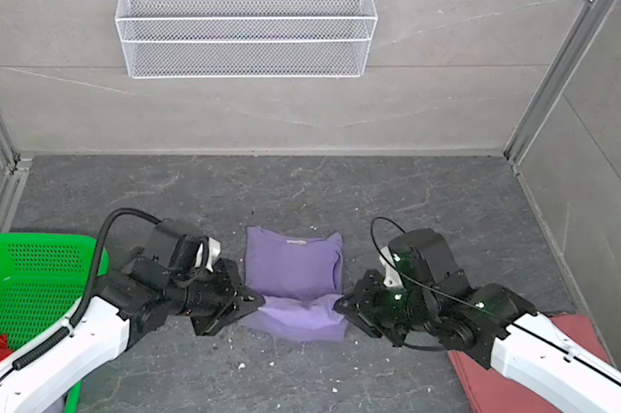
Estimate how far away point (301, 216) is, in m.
1.120
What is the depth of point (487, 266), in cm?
104.3
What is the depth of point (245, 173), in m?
1.202
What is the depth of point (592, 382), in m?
0.485
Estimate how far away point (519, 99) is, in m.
1.148
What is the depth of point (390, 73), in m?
1.095
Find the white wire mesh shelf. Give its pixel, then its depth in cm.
(339, 30), 90.3 cm
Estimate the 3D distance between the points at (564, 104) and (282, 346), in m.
0.771
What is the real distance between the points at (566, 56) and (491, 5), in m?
0.200
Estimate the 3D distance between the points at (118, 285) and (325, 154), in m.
0.750
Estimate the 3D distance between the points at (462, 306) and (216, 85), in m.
0.706
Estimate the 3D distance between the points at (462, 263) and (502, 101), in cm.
38.0
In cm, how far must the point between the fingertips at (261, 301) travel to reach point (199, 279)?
13.1
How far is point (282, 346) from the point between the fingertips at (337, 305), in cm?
17.2
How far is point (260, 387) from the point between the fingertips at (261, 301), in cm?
18.8
